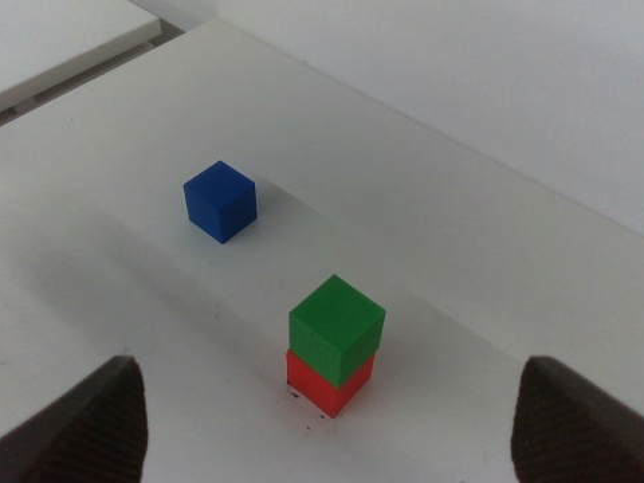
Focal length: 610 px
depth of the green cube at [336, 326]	16.6 inches
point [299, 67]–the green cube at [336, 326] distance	18.0 inches
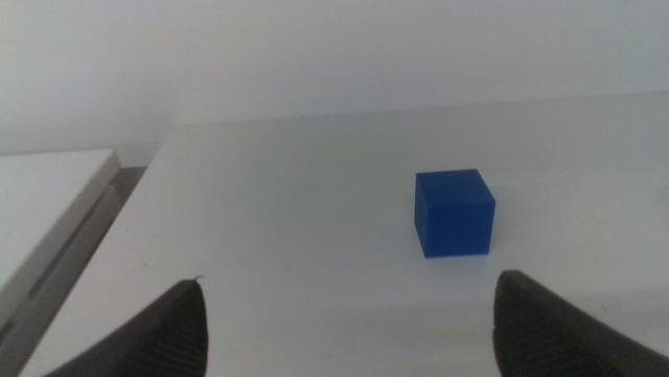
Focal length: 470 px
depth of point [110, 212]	20.8 inches
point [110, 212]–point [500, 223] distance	16.1 inches
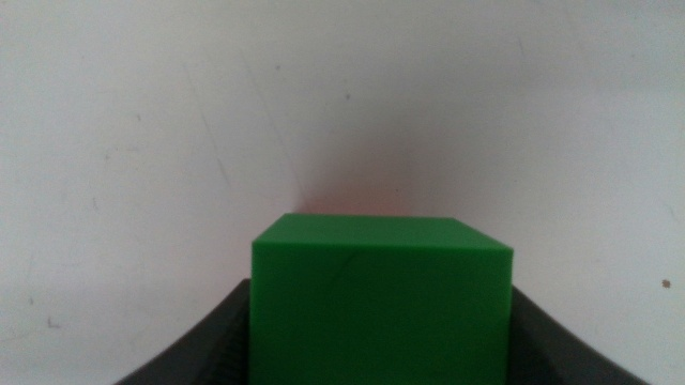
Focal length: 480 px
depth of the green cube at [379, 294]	3.9 inches
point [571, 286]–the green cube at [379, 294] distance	5.1 inches
